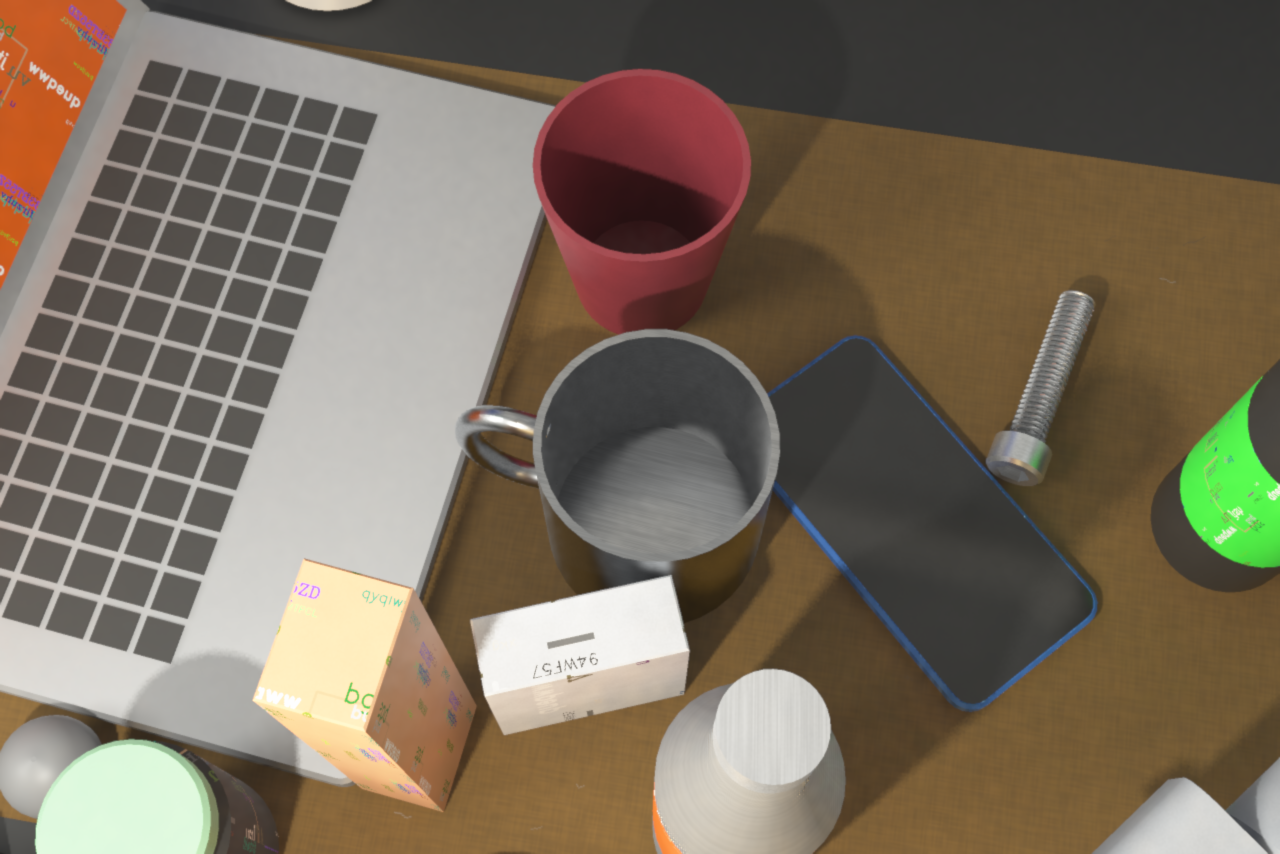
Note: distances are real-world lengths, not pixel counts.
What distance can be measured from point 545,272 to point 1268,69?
0.355 meters

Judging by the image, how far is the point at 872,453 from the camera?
2.217ft

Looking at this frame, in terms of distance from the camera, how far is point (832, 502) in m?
0.668

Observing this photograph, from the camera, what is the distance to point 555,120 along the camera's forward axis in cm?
62.5

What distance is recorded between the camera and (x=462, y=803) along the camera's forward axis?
633 mm

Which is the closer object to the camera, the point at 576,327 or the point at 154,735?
the point at 154,735

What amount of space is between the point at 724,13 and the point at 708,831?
0.429 metres

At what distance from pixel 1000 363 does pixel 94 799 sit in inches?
16.09

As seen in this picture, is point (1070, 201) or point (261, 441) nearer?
point (261, 441)

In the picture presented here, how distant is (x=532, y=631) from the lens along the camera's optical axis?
57.1 centimetres

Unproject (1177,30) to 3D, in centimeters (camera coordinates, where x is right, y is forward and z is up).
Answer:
(25.6, 75.9, 18.9)

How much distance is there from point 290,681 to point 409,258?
28.7cm

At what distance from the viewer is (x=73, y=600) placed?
0.649 metres

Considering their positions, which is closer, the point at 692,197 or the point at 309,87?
the point at 692,197

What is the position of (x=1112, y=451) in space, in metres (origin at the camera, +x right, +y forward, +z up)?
(0.203, 0.685, -0.011)

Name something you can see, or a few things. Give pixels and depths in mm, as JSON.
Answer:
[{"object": "ball", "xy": [41, 758], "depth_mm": 601}, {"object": "cup", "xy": [641, 194], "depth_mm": 701}]

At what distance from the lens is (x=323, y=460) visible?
67.1 centimetres

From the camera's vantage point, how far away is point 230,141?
2.373 ft
